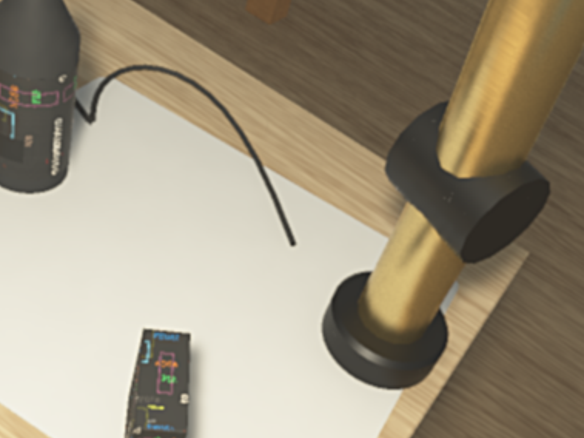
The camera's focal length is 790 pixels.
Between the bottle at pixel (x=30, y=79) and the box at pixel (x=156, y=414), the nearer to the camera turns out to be the box.
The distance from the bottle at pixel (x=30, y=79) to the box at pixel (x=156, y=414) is 26.9 cm.
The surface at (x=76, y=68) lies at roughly 60.6 cm from the camera.
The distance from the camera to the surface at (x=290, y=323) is 63.2 cm.
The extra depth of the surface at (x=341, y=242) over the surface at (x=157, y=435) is 26.1 cm.
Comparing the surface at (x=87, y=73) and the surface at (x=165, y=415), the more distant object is the surface at (x=87, y=73).
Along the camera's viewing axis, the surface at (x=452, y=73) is 234.2 cm out.
